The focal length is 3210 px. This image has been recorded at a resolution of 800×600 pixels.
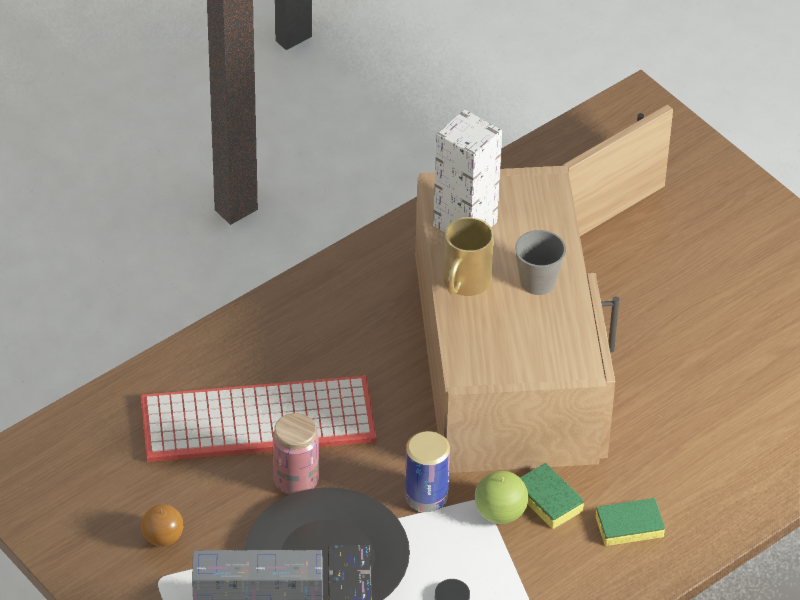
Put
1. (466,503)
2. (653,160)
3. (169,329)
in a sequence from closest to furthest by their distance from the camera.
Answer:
(466,503)
(653,160)
(169,329)

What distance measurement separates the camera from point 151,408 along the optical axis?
501.9cm

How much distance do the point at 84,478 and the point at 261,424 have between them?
0.945 feet

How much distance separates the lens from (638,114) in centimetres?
529.2

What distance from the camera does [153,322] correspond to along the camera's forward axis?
6.075 meters

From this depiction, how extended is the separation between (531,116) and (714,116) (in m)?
0.370

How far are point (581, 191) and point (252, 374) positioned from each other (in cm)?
62.1

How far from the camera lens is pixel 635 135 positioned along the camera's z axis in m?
5.230

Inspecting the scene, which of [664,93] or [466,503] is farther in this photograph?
[664,93]

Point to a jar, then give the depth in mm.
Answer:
(295, 453), 4848 mm

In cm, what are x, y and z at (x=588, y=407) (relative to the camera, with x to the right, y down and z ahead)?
(28.7, 16.4, 487.7)

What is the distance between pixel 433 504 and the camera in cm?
488.9

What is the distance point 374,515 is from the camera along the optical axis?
4.884 meters

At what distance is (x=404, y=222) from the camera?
532.6 cm

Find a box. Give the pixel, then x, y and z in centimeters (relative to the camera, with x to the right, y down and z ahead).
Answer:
(467, 171), at (10.4, -19.7, 492.3)

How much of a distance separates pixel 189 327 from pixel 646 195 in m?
0.811

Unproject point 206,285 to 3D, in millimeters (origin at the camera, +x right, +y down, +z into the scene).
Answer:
(-371, -28, 6142)

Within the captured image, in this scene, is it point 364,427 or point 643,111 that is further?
point 643,111

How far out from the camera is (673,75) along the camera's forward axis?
6560mm
